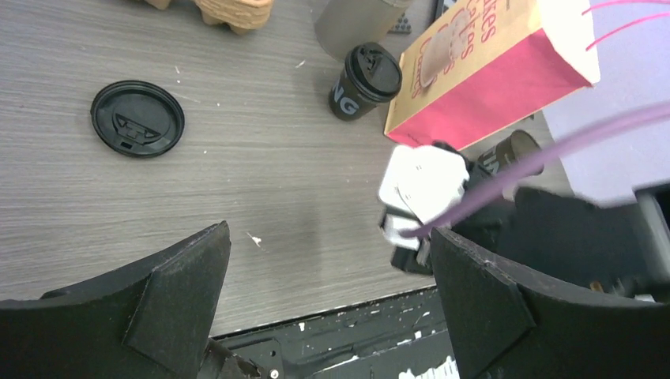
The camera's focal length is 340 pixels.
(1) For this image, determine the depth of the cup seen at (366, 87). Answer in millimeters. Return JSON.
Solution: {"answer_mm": 461}
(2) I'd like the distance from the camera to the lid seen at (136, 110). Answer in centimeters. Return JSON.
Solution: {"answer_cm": 39.4}
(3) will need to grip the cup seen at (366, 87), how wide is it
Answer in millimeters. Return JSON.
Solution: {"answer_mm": 79}
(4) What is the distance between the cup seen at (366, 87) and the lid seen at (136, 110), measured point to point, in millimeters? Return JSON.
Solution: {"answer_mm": 285}
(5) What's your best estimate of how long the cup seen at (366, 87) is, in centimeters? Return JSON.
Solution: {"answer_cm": 11.1}
